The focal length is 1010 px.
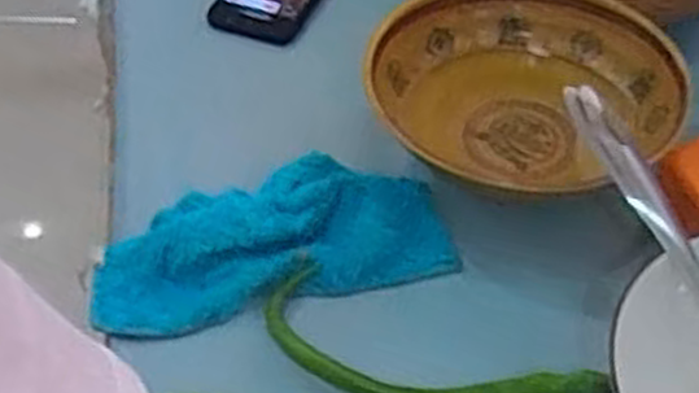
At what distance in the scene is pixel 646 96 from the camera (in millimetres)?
707

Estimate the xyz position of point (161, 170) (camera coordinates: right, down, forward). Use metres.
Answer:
(-0.176, -0.024, 0.958)

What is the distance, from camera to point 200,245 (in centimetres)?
62.9

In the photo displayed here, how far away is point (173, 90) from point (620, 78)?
1.375 feet

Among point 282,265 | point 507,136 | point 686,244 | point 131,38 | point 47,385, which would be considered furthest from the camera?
point 131,38

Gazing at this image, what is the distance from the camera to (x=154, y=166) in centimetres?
96.0

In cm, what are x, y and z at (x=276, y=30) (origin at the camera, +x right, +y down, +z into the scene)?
(-5.9, -13.5, 82.6)

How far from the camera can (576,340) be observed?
2.061 ft

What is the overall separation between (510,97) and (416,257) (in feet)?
0.482

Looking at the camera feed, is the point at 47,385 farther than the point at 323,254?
No

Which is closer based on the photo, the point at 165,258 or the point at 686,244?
the point at 686,244

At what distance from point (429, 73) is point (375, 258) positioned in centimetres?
15.8

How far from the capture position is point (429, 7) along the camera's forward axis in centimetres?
72.3

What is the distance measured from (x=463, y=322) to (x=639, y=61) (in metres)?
0.231

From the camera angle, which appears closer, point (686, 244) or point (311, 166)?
point (686, 244)

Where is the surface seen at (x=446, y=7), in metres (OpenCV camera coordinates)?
(0.071, -0.138, 0.732)

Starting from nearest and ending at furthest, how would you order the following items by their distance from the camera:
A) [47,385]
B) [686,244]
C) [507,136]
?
[47,385]
[686,244]
[507,136]

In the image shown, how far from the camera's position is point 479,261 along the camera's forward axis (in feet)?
2.156

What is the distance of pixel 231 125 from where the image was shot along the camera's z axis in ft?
3.034

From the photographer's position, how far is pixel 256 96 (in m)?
0.903

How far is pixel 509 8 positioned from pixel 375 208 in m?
0.193

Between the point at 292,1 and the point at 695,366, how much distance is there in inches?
17.73

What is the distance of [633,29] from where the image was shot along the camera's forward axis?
70.2 cm
